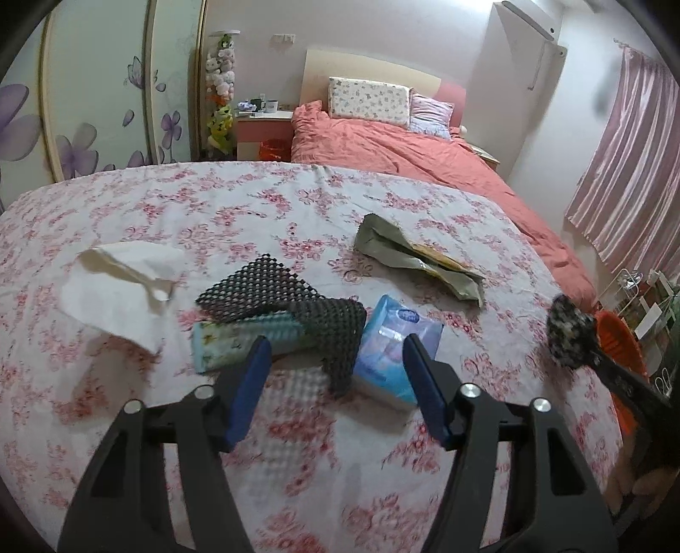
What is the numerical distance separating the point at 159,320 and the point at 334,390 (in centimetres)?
13.7

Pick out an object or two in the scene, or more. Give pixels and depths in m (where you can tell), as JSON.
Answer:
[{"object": "flowered bedspread", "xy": [298, 212], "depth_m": 0.280}, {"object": "nightstand", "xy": [264, 127], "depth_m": 1.585}, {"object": "white tissue", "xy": [123, 284], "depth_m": 0.120}, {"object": "black mesh mat", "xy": [264, 289]}, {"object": "blue tissue pack", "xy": [395, 345], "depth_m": 0.161}, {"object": "crumpled wrapper", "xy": [412, 259], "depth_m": 0.227}]

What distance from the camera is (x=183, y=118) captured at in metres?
1.398

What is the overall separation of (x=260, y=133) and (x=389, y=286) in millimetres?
1839

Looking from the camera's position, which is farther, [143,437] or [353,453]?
[353,453]

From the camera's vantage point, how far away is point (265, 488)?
10.3 centimetres

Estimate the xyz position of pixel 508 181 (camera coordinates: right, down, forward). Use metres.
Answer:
(2.088, -1.194, 2.572)

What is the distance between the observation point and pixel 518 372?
0.596ft

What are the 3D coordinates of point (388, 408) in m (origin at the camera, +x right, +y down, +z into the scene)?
(0.032, 0.083, 0.151)

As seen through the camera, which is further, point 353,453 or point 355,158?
point 355,158

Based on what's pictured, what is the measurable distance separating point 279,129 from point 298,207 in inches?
66.33

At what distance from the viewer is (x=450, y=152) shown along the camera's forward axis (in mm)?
1585

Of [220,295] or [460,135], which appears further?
[460,135]

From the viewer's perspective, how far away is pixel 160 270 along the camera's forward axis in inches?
6.07

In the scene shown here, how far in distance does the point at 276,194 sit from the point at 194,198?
104 millimetres

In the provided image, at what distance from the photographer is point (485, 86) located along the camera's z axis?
1730 millimetres

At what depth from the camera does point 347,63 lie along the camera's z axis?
151.6 centimetres

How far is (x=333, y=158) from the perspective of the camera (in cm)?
106.9
